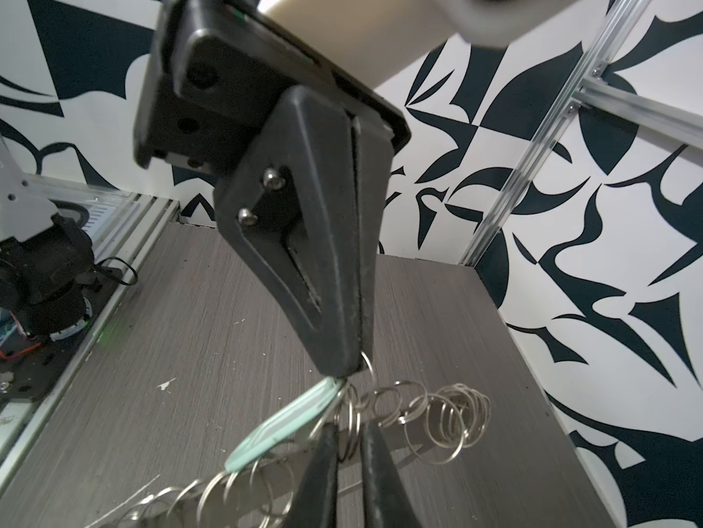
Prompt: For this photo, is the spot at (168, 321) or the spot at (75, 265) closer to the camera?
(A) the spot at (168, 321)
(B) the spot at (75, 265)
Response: B

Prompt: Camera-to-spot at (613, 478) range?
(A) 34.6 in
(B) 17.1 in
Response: B

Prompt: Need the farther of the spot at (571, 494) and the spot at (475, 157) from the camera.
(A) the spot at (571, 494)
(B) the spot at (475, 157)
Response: B

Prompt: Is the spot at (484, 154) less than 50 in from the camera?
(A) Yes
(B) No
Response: A

